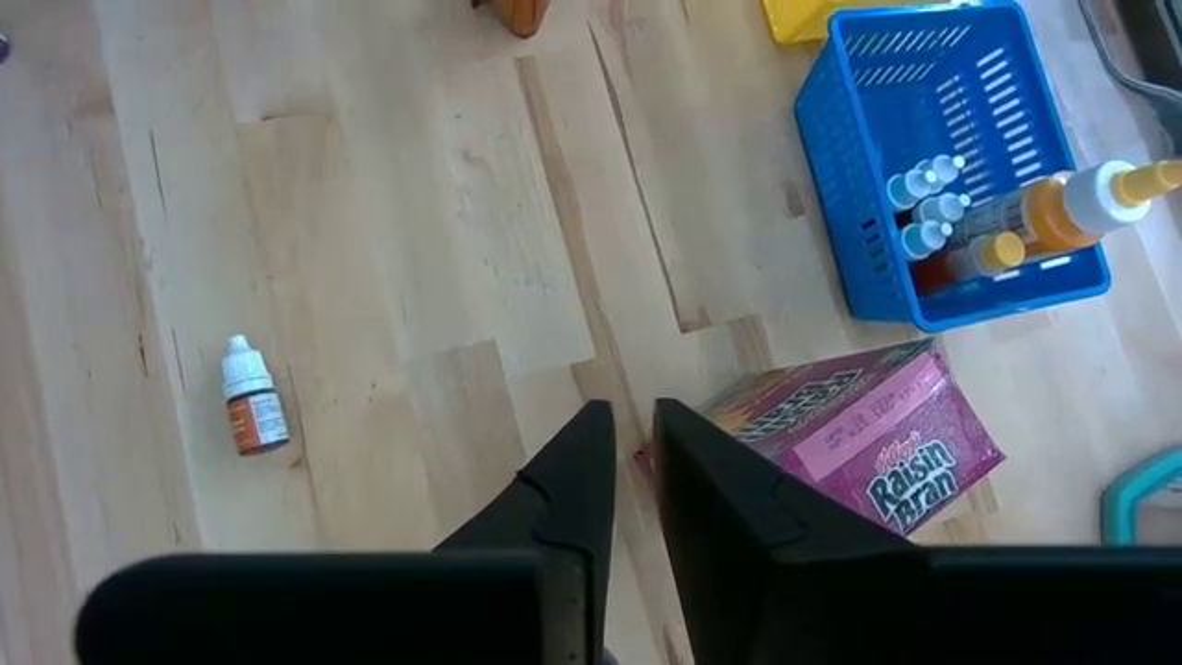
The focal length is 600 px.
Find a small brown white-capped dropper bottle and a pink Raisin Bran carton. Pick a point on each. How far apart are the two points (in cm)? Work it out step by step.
Small brown white-capped dropper bottle: at (248, 385), depth ≈ 23.6 cm
Pink Raisin Bran carton: at (863, 423), depth ≈ 16.8 cm
Offset in the image plane ≈ 21.1 cm
Depth offset = 23.6 - 16.8 = 6.8 cm
Distance = √(offset in the image plane² + depth offset²) = √(21.1² + 6.8²) = 22.2 cm
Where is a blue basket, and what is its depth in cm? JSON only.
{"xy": [926, 89], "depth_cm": 33.8}
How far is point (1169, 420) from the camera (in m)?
0.345
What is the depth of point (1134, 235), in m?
0.363
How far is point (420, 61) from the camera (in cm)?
28.9
